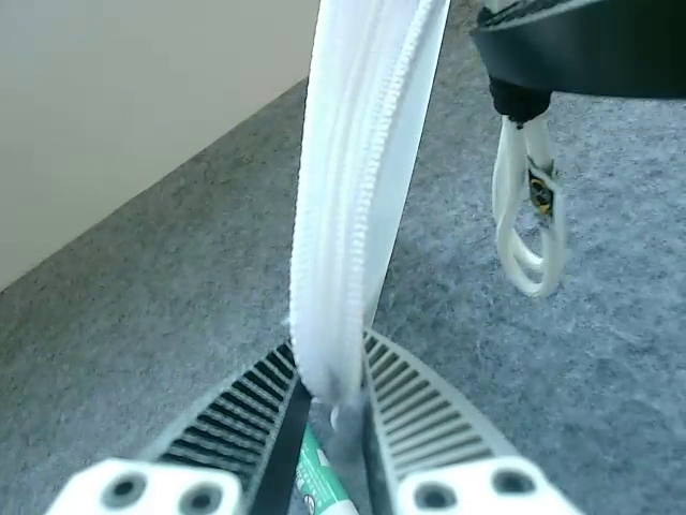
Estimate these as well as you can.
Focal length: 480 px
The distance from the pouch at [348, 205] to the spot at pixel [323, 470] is 0.185 m.
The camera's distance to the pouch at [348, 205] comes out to 0.096 m.
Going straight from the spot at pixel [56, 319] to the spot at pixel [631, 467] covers 0.443 m.
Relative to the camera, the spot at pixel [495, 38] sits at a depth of 0.104 m.
